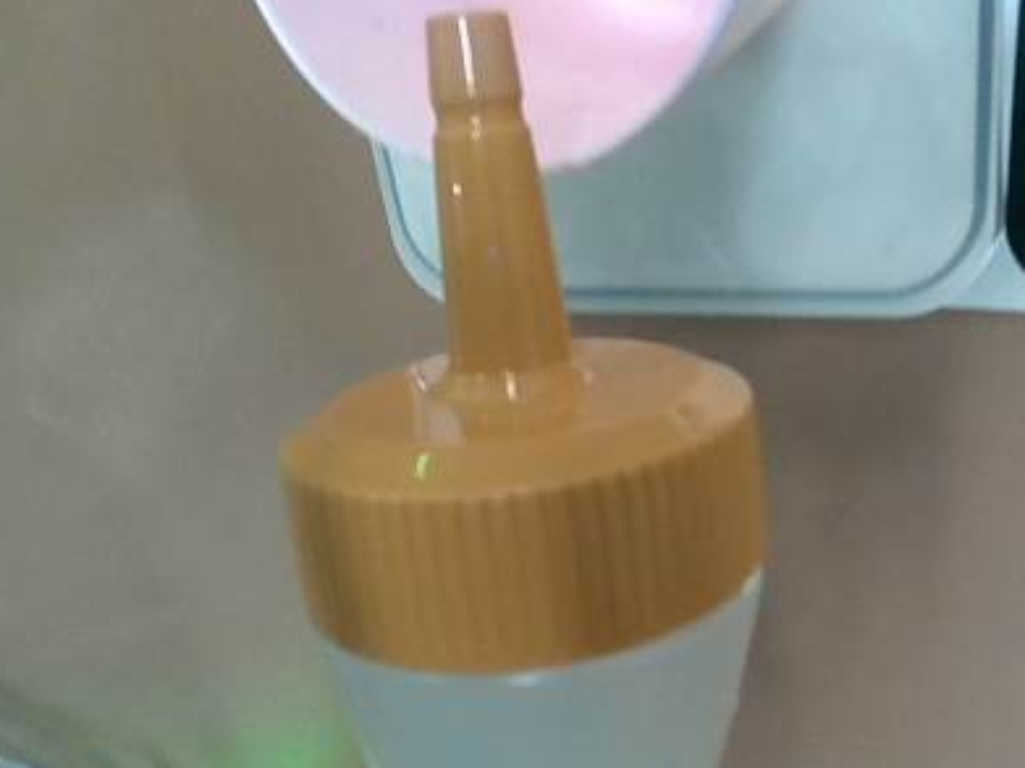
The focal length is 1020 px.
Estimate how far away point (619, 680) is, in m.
0.107
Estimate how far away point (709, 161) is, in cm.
22.0
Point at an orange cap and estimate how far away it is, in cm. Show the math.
Pixel: (530, 496)
Opposite edges: (458, 17), (551, 663)
Apparent span = sqrt((551 - 458)^2 + (663 - 17)^2) = 653 px
Physical span ≈ 6.5 cm
Distance from the camera = focal length * physical span / apparent span = 1020 * 6.5 / 653 = 10.2 cm
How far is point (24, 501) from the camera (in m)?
0.437
